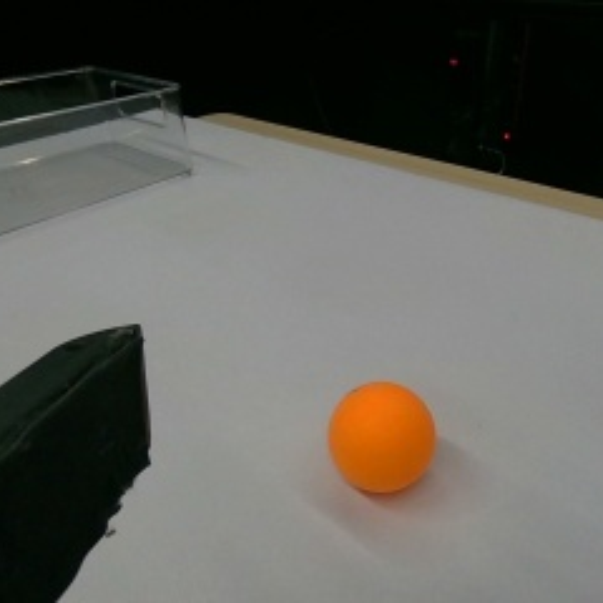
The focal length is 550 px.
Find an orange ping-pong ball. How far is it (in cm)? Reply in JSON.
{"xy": [383, 430], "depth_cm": 18.1}
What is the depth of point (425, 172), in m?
0.520
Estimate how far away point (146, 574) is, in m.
0.178
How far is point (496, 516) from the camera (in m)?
0.193
